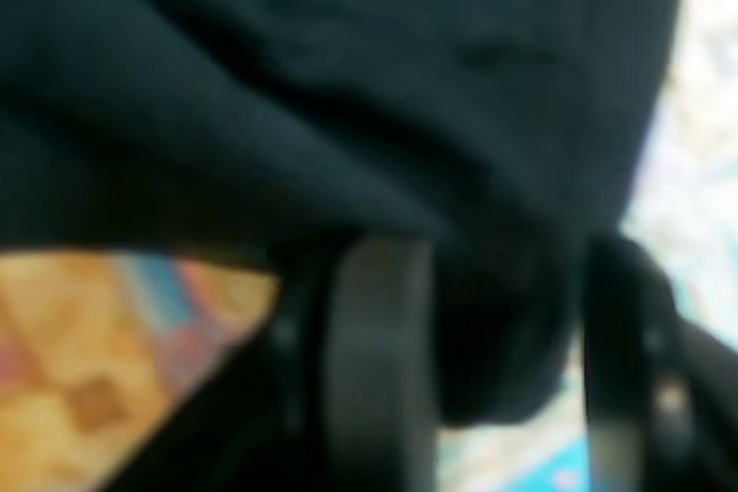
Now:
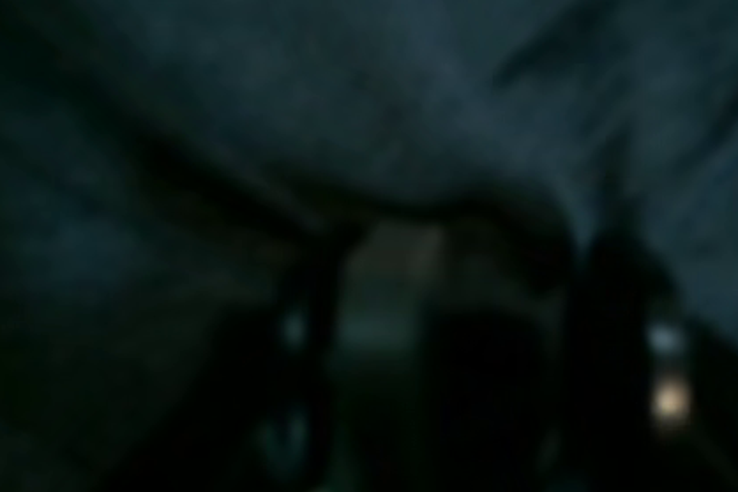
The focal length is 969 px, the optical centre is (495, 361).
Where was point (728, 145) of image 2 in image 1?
out of view
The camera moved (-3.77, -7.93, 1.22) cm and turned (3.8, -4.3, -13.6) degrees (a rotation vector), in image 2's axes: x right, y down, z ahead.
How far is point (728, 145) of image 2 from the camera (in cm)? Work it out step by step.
Same point in image 1: out of view, so can't triangulate
Depth ≈ 11.0 cm
